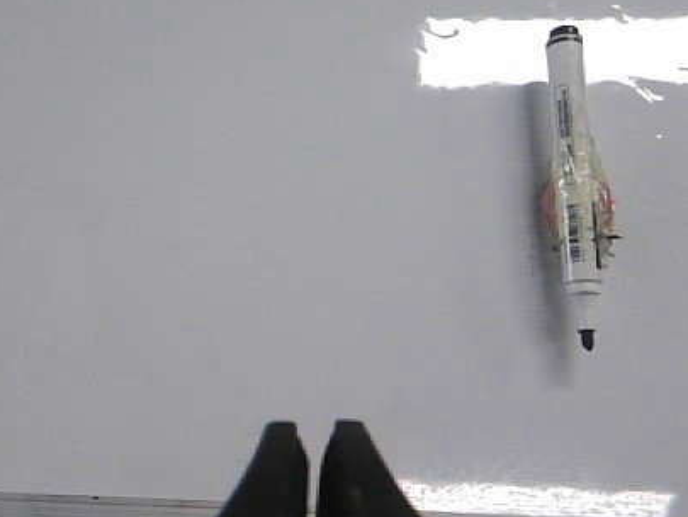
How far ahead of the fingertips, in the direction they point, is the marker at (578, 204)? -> 21.8 centimeters.
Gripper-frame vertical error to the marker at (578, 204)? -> Down 3.1 centimeters.
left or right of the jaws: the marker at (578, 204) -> Right.
